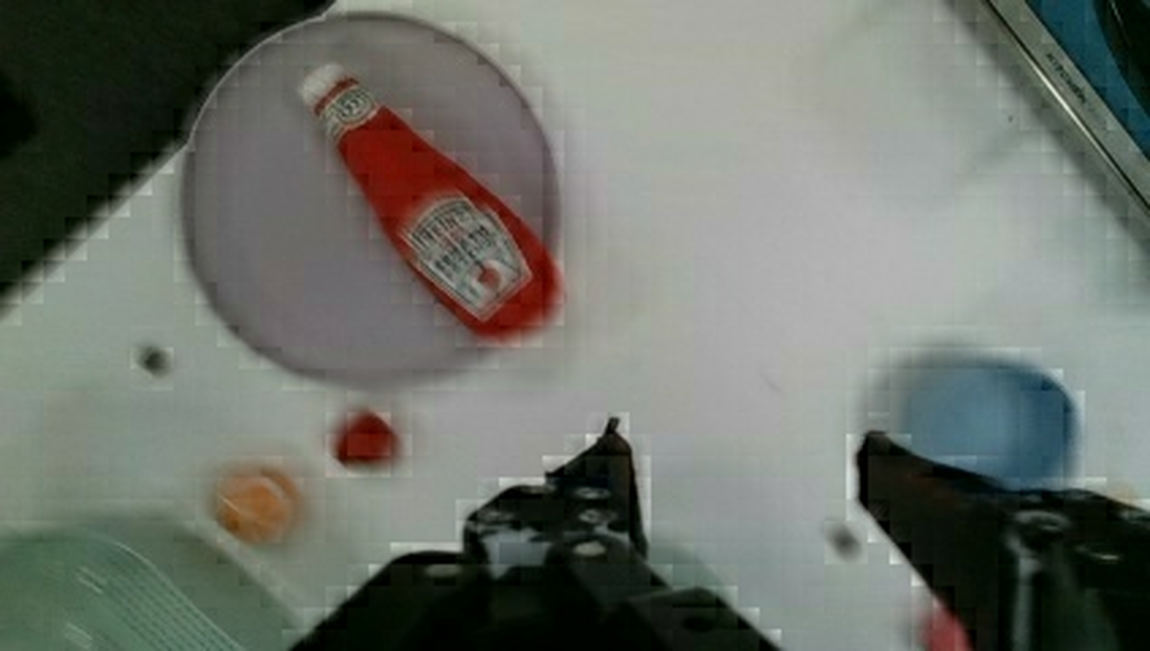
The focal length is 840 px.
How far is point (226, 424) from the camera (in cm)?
55.2
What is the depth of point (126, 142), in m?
1.201
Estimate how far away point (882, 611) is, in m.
0.557
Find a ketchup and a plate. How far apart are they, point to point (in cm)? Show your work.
Ketchup: pixel (429, 234), depth ≈ 52.5 cm
Plate: pixel (259, 286), depth ≈ 54.9 cm
Difference across the image ≈ 12.0 cm
Depth difference = 54.9 - 52.5 = 2.4 cm
Total distance = √(difference across the image² + depth difference²) = √(12.0² + 2.4²) = 12.2 cm
